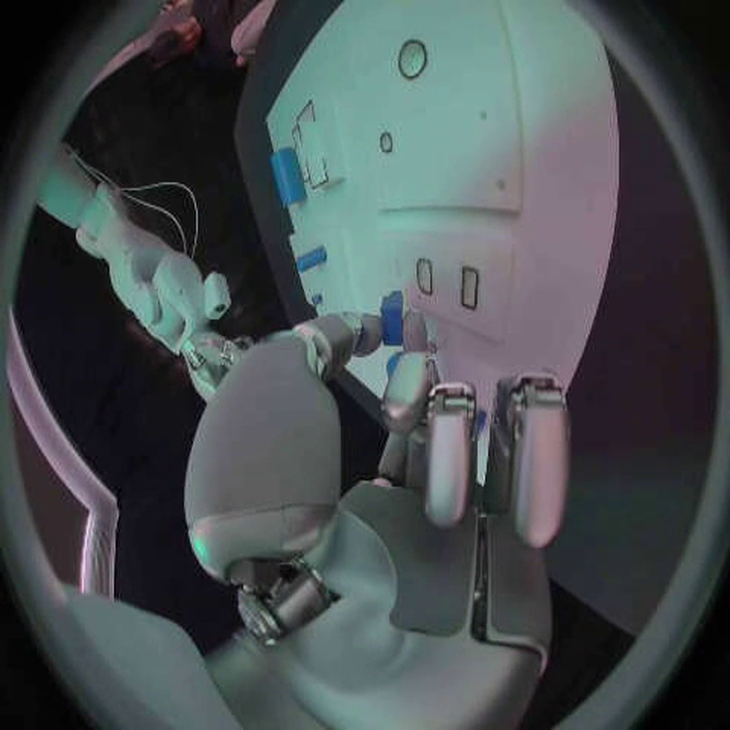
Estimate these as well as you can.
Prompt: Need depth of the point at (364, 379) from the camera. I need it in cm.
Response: 36.2 centimetres

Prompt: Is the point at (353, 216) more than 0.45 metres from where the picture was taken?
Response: No

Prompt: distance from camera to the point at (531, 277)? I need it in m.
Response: 0.093 metres

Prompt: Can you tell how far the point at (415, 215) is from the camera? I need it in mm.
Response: 133 millimetres

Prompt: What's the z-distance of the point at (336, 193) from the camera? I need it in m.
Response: 0.186 metres

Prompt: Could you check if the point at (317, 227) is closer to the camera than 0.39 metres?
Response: Yes

